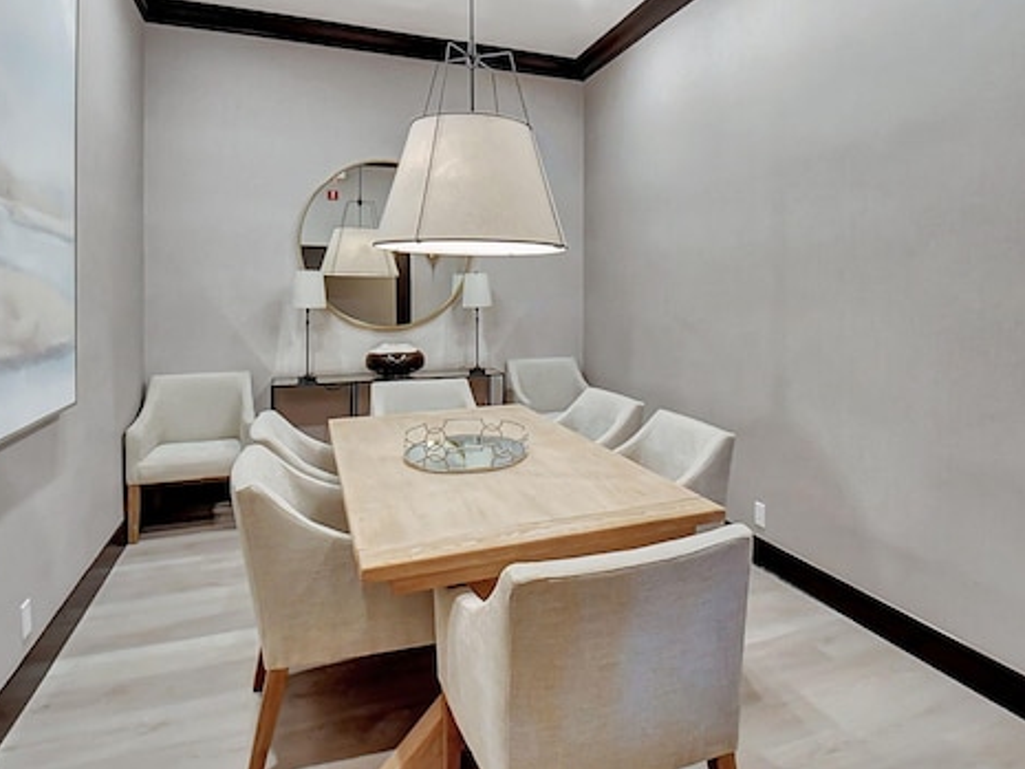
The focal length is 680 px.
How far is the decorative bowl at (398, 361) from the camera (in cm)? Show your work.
Endpoints: (365, 362), (425, 360)
Real size ≈ 39.1 cm
Apparent size = √((425 − 365)² + (362 − 360)²) = 60 px
Depth = focal length × real size / apparent size = 680 × 39.1 / 60 = 443.1 cm
